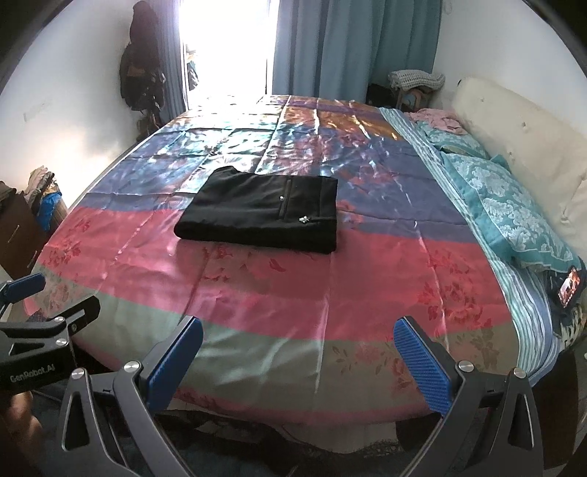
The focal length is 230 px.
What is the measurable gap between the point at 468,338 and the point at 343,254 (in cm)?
29.1

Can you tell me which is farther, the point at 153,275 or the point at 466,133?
the point at 466,133

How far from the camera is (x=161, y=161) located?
25.29 inches

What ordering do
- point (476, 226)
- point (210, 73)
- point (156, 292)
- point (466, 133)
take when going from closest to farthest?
point (156, 292) < point (476, 226) < point (466, 133) < point (210, 73)

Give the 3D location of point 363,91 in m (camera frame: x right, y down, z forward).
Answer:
(0.655, -1.561, 1.719)

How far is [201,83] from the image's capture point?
2347 millimetres

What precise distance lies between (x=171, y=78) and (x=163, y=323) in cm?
282.9

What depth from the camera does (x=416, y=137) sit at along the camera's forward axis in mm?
968

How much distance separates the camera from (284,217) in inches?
16.32

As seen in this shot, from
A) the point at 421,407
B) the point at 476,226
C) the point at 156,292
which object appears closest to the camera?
the point at 421,407

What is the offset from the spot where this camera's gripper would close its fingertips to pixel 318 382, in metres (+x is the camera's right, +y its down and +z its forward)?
(0.029, 0.133, 0.131)

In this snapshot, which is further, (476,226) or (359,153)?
(359,153)

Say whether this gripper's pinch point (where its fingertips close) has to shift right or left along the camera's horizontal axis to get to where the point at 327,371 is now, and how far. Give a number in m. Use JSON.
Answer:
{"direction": "right", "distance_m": 0.042}

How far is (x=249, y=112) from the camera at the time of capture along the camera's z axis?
1.013 m

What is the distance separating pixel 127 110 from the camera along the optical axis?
5.290 feet

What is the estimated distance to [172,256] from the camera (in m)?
0.379

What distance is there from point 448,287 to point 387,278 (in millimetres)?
138

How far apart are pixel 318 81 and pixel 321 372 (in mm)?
2457

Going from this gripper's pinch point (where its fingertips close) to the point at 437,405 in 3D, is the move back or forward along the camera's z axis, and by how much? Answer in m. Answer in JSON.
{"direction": "back", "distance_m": 0.068}

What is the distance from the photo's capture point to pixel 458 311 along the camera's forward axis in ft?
1.092

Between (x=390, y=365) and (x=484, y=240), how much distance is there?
1.568 ft

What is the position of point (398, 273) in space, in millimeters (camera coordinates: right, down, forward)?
(192, 38, 390)

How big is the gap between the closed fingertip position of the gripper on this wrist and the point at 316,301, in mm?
219

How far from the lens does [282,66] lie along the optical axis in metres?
1.725

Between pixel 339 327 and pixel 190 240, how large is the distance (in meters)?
0.312

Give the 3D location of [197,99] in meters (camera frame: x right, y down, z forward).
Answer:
(-1.356, -2.112, 2.387)

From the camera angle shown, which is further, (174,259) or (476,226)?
(476,226)
